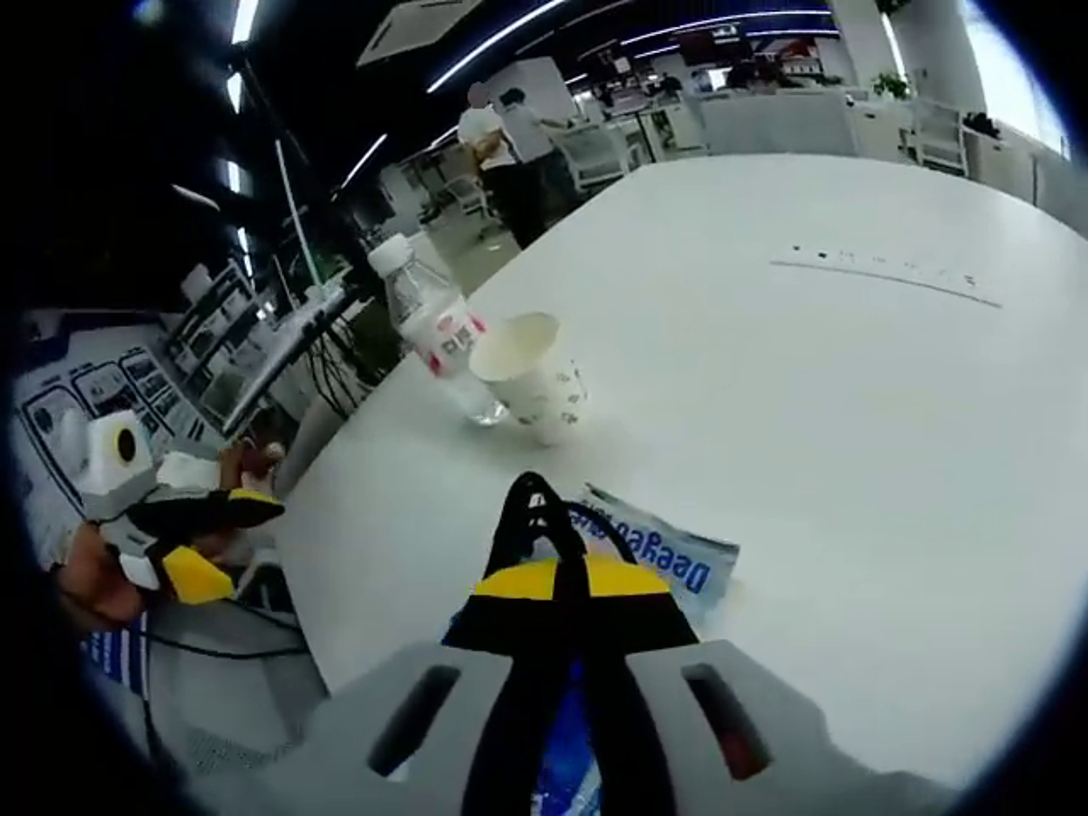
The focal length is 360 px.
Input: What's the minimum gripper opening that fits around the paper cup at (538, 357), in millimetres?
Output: 50 mm
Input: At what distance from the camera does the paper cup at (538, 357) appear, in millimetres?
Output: 209 mm
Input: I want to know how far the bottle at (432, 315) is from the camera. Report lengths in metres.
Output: 0.243 m
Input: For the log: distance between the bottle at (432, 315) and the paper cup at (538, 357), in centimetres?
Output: 9.3 cm
